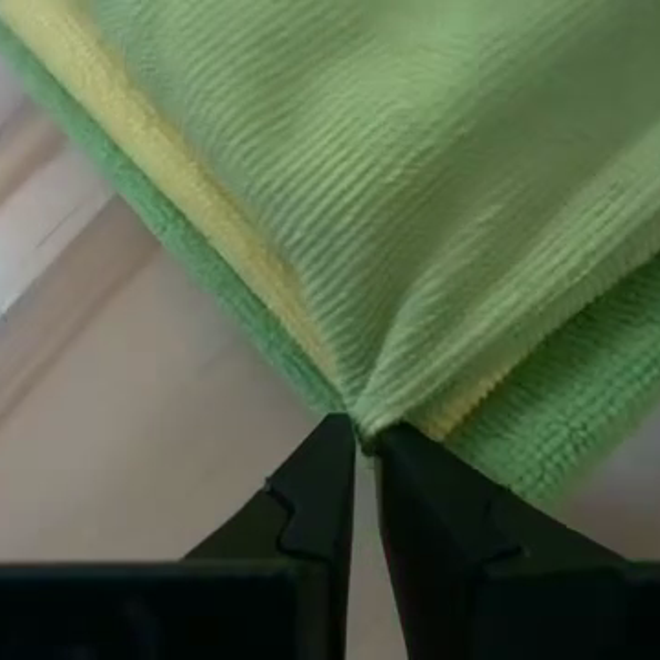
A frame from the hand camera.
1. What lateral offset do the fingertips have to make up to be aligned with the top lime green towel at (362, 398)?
0.1 centimetres to the left.
